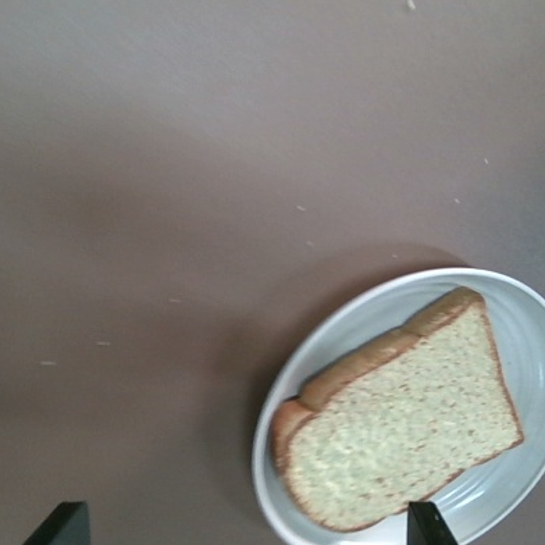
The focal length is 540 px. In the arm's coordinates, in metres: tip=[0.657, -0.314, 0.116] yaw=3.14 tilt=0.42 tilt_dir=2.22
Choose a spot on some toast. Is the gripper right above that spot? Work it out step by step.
Toast: at (405, 415)
Spot straight below the gripper: (198, 336)
Error right in the picture ≈ 0.110 m
Error up in the picture ≈ -0.059 m
Picture right, in the arm's axes = (cos(yaw), sin(yaw)) = (cos(3.14), sin(3.14)) = (-1.000, 0.002)
Picture up, in the arm's axes = (-sin(yaw), cos(yaw)) = (-0.002, -1.000)
Move = error right × picture right + error up × picture up = 0.110 × (-1.000, 0.002) + (-0.059) × (-0.002, -1.000) = (-0.110, 0.059) m
Target = tip + move = (0.657, -0.314) + (-0.110, 0.059) = (0.547, -0.255) m
Distance to move = √((-0.110)² + 0.059²) = 0.125 m
Lined up (within 0.02 m)? 0.125 ≥ 0.02, so no
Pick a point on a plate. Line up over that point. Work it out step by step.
Plate: at (544, 373)
Spot straight below the gripper: (198, 336)
Error right in the picture ≈ 0.207 m
Error up in the picture ≈ -0.051 m
Picture right, in the arm's axes = (cos(yaw), sin(yaw)) = (cos(3.14), sin(3.14)) = (-1.000, 0.002)
Picture up, in the arm's axes = (-sin(yaw), cos(yaw)) = (-0.002, -1.000)
Move = error right × picture right + error up × picture up = 0.207 × (-1.000, 0.002) + (-0.051) × (-0.002, -1.000) = (-0.207, 0.051) m
Target = tip + move = (0.657, -0.314) + (-0.207, 0.051) = (0.450, -0.263) m
Distance to move = √((-0.207)² + 0.051²) = 0.213 m
Lined up to begin with (within 0.02 m)? 0.213 ≥ 0.02, so no
